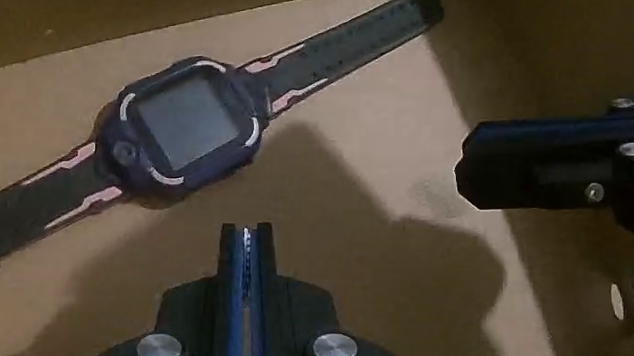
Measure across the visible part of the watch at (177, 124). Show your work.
True size ~ 4.1 cm
Opposite edges: (154, 75), (206, 184)
Size in the image = sqrt((206 - 154)**2 + (184 - 75)**2) = 121 px
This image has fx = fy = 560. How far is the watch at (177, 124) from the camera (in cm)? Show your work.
Depth = focal length * true size / size in the image = 560 * 4.1 / 121 = 19.0 cm
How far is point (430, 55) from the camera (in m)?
0.242
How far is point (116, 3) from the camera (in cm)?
19.0
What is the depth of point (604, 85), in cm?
22.1
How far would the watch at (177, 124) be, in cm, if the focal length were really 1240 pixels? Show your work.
Depth = focal length * true size / size in the image = 1240 * 4.1 / 121 = 42.0 cm
